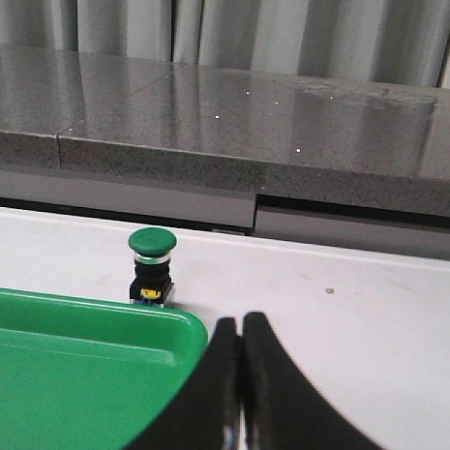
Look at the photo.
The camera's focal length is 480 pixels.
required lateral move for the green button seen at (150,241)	left
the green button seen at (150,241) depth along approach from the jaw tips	249mm
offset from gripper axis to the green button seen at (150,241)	left 73mm and down 76mm
